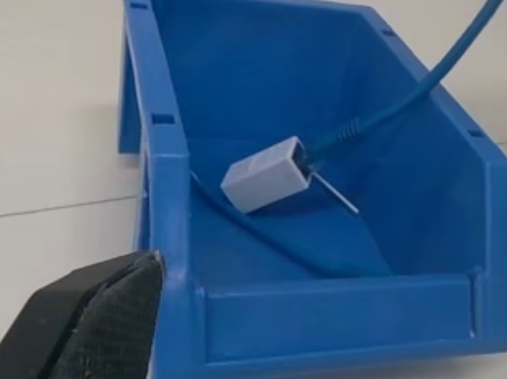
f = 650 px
What depth would a depth sensor at the camera report for the coupler?

0.285m

Before I do anything, I need to know how wide the coupler is.

0.023m

real length of the coupler?

0.039m

